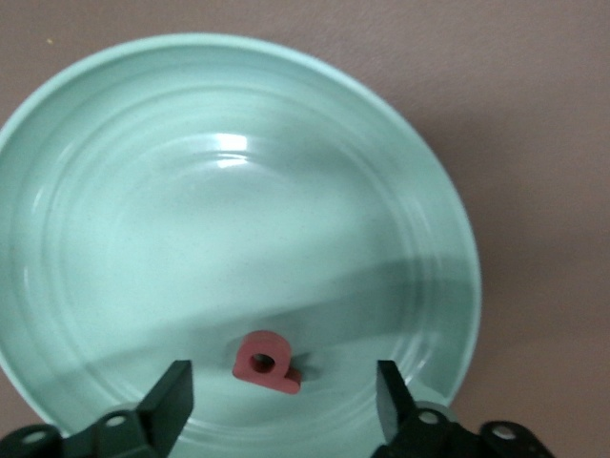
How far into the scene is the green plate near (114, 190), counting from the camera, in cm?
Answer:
14.8 cm
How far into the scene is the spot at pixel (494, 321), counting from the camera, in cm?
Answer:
16.2 cm
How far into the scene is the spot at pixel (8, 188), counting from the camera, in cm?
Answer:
13.6 cm
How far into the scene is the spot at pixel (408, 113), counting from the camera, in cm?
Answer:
14.0 cm
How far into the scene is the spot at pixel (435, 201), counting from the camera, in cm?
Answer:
13.0 cm
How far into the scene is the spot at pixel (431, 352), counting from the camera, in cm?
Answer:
15.1 cm
